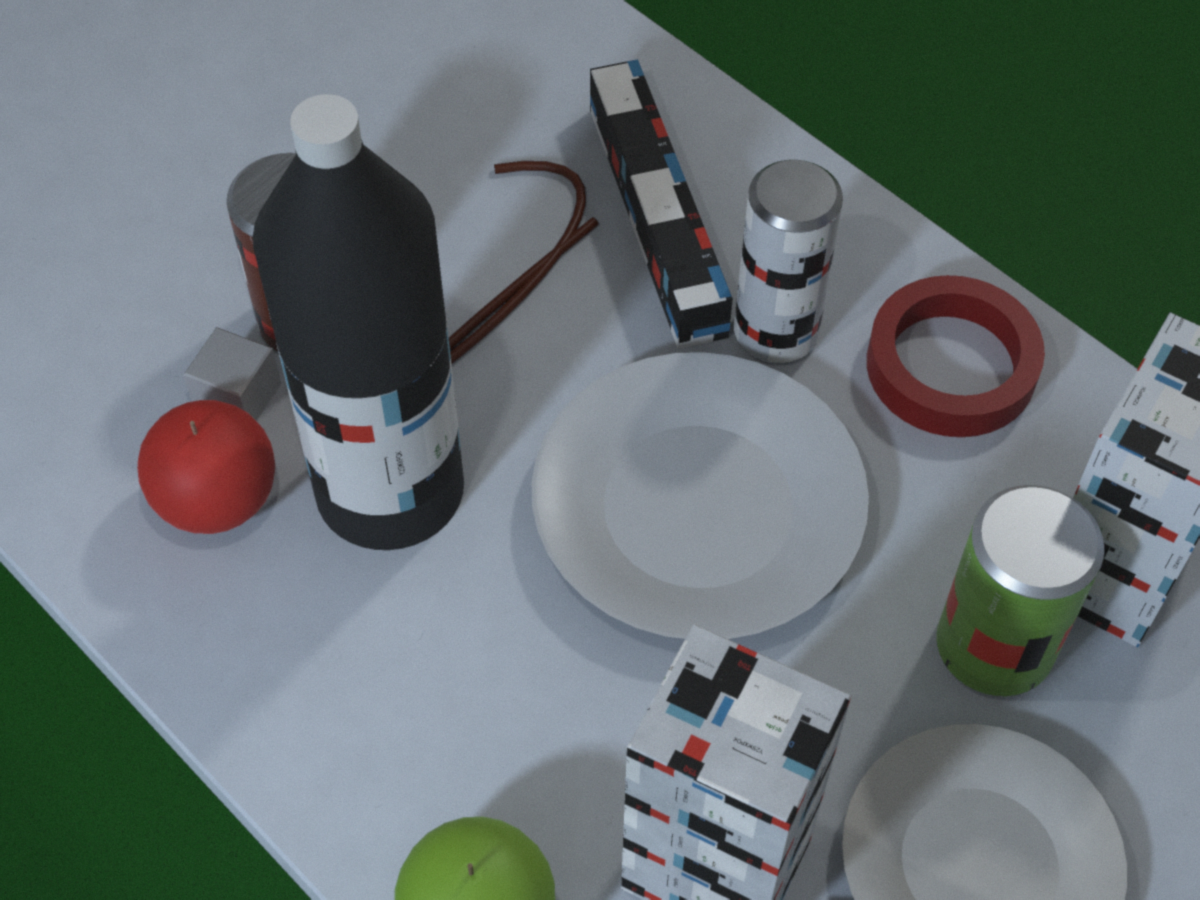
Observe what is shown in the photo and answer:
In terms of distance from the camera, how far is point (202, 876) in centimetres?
184.5

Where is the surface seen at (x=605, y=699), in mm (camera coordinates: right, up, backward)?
(3, -137, -997)

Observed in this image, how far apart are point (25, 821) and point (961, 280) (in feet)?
3.98

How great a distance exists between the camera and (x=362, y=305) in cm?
85.4

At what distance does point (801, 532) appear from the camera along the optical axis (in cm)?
104.7

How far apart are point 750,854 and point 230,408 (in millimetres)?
403

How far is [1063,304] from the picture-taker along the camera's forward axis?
2243 millimetres

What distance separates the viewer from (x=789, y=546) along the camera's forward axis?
3.422 feet

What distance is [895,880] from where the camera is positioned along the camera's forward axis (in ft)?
3.07

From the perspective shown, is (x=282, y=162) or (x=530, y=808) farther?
(x=282, y=162)

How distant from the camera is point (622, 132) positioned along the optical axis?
116.6 cm

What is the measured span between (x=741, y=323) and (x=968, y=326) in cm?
14.7

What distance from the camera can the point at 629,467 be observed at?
1.07 m

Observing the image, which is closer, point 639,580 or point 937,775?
point 937,775

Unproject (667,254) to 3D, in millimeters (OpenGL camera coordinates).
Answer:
(41, 120, -1113)

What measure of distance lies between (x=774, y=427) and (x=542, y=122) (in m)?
0.29

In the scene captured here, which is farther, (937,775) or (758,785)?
(937,775)
